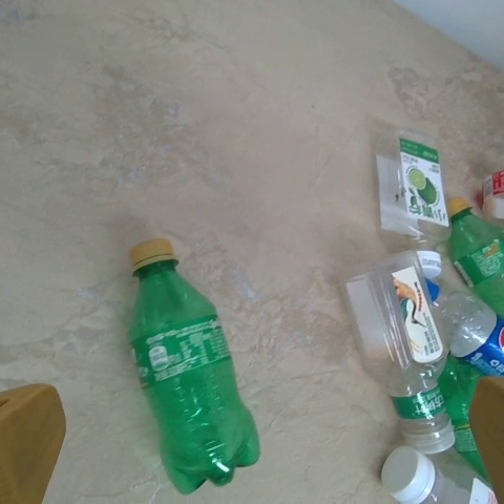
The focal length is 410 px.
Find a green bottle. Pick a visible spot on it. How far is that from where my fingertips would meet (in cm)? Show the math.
Where the fingertips would meet: at (262, 398), depth ≈ 9.4 cm
Green bottle: at (208, 436), depth ≈ 24.2 cm
Forward = object depth - fingertip depth = 24.2 - 9.4 = 14.8 cm
Right of the fingertips ≈ -3.1 cm
Down from the fingertips ≈ 7.7 cm
Distance = sqrt(forward^2 + right^2 + down^2) = sqrt(14.8^2 + (-3.1)^2 + 7.7^2) = 17.0 cm
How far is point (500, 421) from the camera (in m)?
0.082
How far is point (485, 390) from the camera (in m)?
0.087
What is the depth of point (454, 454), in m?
0.355
